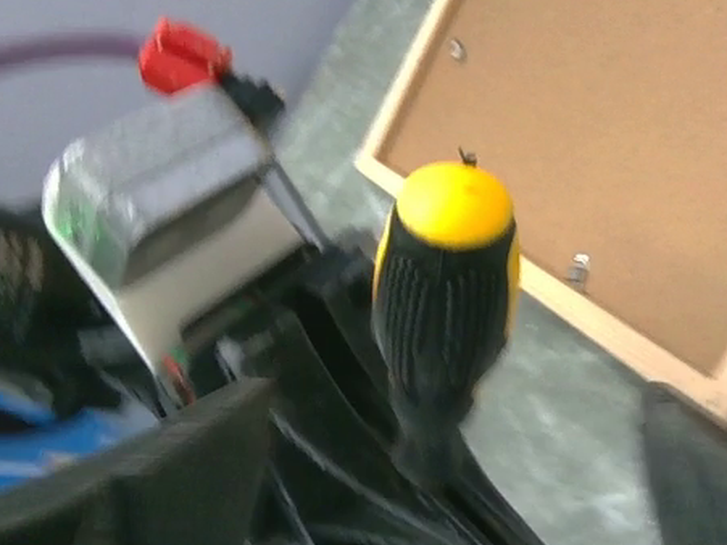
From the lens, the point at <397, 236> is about five inches away.
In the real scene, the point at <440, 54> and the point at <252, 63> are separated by nine inches, point to point.
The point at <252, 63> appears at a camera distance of twenty-six inches.
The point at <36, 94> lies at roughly twenty-five inches from the camera.
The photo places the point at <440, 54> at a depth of twenty inches.
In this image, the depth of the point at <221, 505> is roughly five inches.
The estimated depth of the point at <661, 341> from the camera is twelve inches.
